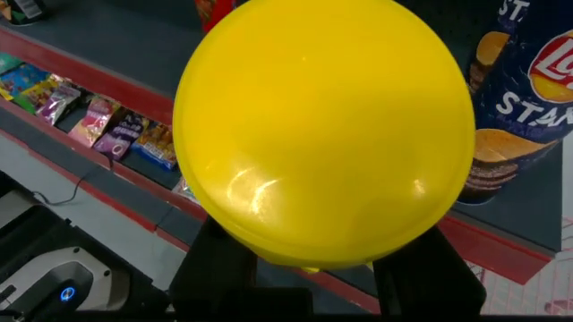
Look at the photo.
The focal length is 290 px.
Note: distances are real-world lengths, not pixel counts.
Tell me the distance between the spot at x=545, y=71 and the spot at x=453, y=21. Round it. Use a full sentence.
The spot at x=545, y=71 and the spot at x=453, y=21 sit about 0.32 metres from each other.
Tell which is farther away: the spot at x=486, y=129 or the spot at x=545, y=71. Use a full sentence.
Of the two, the spot at x=486, y=129 and the spot at x=545, y=71, the farther is the spot at x=486, y=129.
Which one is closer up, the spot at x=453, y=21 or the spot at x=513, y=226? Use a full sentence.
Of the spot at x=513, y=226 and the spot at x=453, y=21, the one nearer the lens is the spot at x=513, y=226.
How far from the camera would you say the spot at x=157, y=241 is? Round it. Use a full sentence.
The spot at x=157, y=241 has a depth from the camera of 1.18 metres.
